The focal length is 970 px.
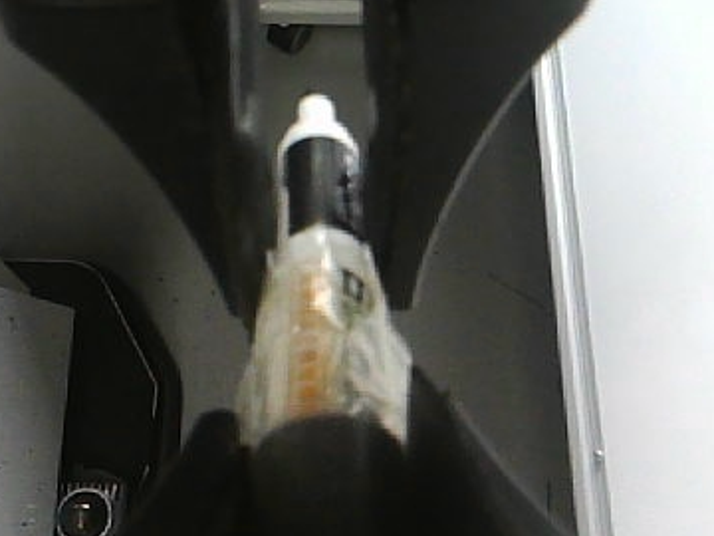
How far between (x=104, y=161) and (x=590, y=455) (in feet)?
2.902

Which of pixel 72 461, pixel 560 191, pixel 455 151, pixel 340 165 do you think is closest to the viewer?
pixel 455 151

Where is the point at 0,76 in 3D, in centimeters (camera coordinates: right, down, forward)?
(-44.7, -24.0, 120.4)

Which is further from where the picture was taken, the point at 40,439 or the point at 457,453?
the point at 40,439

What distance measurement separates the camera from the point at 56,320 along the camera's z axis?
0.878 m

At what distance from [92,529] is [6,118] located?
0.554 metres

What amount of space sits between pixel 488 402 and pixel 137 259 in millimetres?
443

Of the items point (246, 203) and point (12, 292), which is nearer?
point (246, 203)

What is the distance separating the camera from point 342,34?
4.173 ft

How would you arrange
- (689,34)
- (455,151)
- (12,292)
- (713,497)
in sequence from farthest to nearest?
(12,292), (689,34), (713,497), (455,151)

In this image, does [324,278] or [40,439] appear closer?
[324,278]

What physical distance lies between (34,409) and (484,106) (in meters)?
0.779

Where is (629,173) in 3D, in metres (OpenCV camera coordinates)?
(0.121, -0.042, 0.440)

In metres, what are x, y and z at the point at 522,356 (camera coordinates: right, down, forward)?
(0.193, 0.102, 1.157)

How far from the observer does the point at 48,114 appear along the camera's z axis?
1.197m

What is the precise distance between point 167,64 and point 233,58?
0.033 ft

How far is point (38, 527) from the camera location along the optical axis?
0.831 m

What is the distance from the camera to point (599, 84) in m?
0.462

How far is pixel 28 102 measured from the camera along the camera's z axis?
3.929 ft

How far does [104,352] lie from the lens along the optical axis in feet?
3.206

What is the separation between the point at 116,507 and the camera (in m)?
0.912

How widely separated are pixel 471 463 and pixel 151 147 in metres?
0.057

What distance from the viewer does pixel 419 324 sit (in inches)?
45.72
